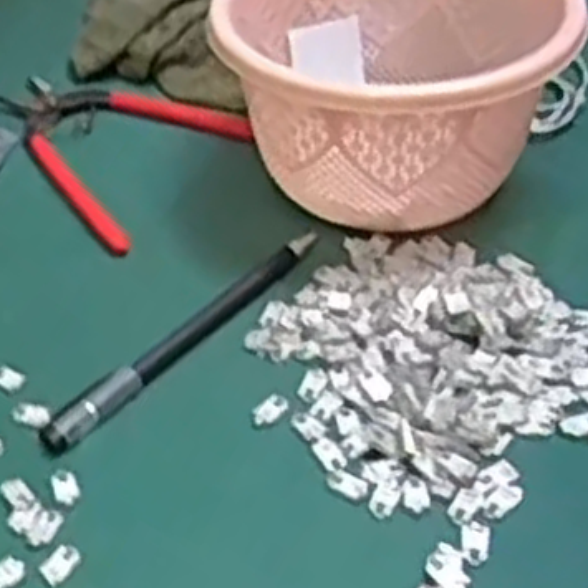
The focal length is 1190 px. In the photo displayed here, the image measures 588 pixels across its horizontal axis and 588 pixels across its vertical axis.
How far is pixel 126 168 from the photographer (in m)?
0.560

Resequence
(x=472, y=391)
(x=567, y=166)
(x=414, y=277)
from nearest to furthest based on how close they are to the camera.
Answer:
1. (x=472, y=391)
2. (x=414, y=277)
3. (x=567, y=166)

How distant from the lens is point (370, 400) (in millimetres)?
436

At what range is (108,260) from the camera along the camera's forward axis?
1.684 feet

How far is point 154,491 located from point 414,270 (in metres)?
0.150

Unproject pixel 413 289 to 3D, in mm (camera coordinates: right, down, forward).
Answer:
(47, -2, 481)

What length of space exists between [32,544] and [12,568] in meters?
0.011

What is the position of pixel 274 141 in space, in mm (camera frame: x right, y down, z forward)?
(-9, -64, 508)

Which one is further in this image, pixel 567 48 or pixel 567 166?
pixel 567 166

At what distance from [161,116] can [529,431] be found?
0.873 feet

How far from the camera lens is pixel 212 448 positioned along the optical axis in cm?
42.6

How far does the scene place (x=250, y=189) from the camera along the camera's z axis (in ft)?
1.792

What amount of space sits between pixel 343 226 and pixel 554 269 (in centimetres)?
9.0

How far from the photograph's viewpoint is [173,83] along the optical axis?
2.054ft

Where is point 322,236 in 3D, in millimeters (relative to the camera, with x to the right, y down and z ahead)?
(12, -25, 518)

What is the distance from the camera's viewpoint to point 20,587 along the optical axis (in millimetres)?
378

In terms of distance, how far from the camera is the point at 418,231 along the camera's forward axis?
51.6 centimetres

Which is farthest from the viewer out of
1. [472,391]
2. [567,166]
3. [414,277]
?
[567,166]

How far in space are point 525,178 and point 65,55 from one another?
10.04 inches

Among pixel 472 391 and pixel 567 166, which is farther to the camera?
pixel 567 166

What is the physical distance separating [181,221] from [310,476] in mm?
157

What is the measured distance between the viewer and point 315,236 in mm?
518
